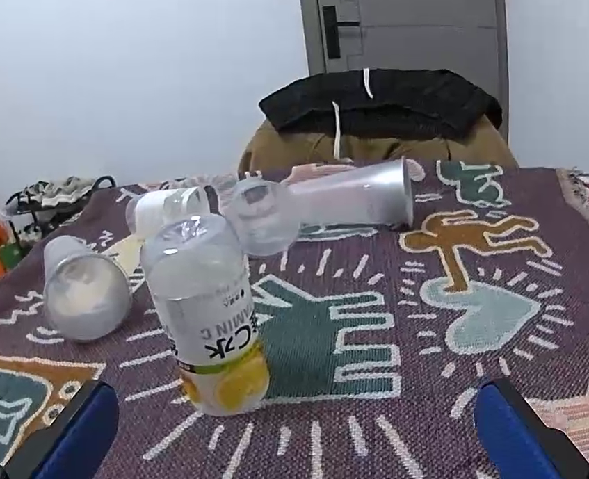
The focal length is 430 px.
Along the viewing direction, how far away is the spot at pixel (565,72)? 1158 mm
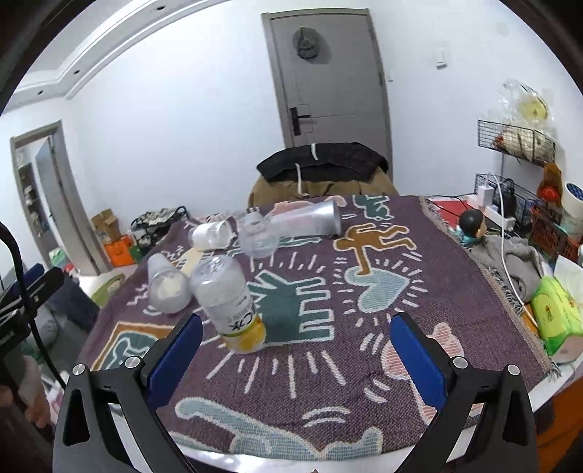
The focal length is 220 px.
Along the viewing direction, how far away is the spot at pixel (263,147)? 1703 mm
